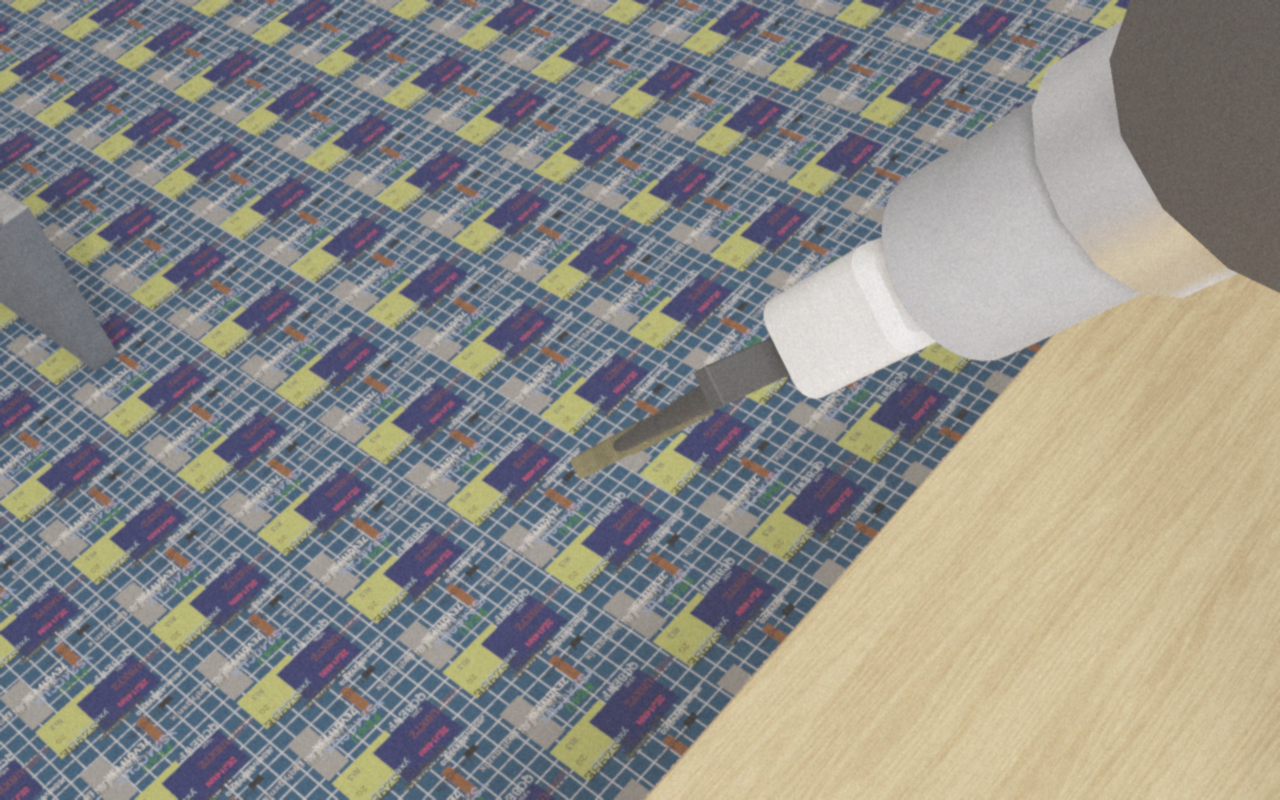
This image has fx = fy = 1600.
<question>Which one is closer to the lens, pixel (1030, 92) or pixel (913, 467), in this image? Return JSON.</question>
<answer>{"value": "pixel (913, 467)"}</answer>
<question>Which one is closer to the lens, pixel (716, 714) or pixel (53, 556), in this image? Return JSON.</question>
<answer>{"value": "pixel (716, 714)"}</answer>
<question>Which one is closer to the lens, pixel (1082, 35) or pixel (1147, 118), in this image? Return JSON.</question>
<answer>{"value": "pixel (1147, 118)"}</answer>
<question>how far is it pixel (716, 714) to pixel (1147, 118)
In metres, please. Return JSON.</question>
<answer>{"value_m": 1.32}</answer>
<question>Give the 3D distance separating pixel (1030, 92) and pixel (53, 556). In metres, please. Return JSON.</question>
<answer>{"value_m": 1.35}</answer>
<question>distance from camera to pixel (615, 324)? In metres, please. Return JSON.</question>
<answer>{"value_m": 1.95}</answer>
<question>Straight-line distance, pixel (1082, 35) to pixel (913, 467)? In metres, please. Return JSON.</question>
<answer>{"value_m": 0.77}</answer>
